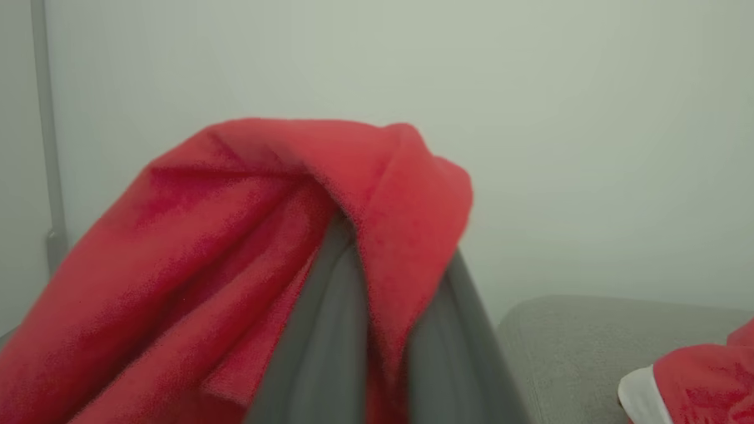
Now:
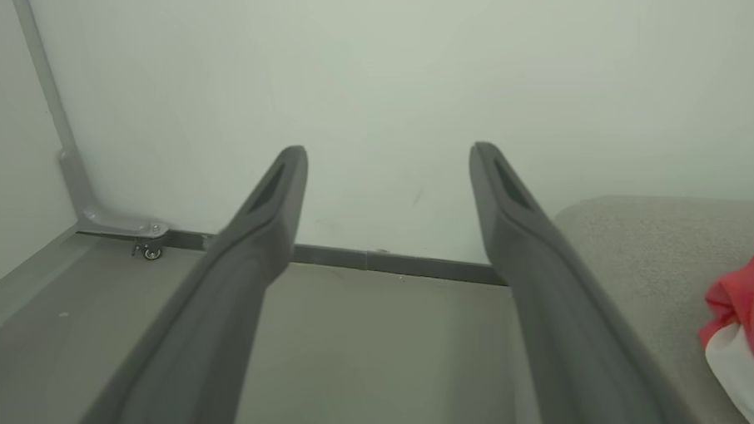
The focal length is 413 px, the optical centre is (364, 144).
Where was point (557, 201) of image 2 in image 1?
[516, 303]
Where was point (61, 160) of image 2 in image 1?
[48, 240]
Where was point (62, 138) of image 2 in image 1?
[54, 220]
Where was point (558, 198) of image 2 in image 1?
[516, 300]
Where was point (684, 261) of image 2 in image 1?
[606, 351]
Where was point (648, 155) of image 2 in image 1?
[592, 262]
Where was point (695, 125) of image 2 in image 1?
[629, 236]
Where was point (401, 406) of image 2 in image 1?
out of view
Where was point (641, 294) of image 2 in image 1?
[570, 378]
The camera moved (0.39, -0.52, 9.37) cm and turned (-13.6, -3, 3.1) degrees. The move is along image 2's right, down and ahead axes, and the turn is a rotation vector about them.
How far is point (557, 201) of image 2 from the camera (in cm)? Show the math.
Same point in image 1: (516, 303)
Lens distortion: small
With the camera's turn undone = (516, 303) rotated by (13.6, 3, -3.1) degrees = (537, 192)
Disparity in x = 537 - 557 = -20 px
Pixels from centre = 537 - 364 = 173 px
Depth = (focal length * move right - pixels from centre * move ahead) / disparity = (413 * 0.39 - 173 * 9.37) / (-20) = (161.07 - 1621.01) / (-20) = -1459.94 / (-20) = 73.0 cm
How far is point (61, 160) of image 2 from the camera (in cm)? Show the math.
Same point in image 1: (48, 240)
Lens distortion: small
With the camera's turn undone = (48, 240) rotated by (13.6, 3, -3.1) degrees = (92, 154)
Disparity in x = 92 - 61 = 31 px
Pixels from centre = 92 - 364 = -272 px
Depth = (focal length * move right - pixels from centre * move ahead) / disparity = (413 * 0.39 - (-272) * 9.37) / 31 = (161.07 - (-2548.64)) / 31 = 2709.71 / 31 = 87.4 cm
